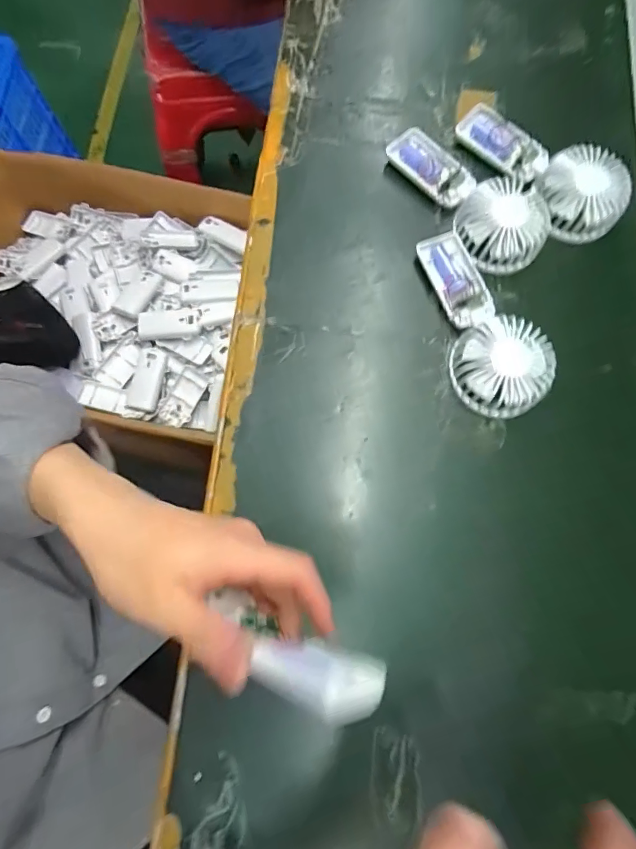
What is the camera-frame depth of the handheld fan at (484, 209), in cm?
44.6
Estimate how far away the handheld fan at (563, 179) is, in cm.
45.2
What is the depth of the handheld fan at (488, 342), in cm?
40.8
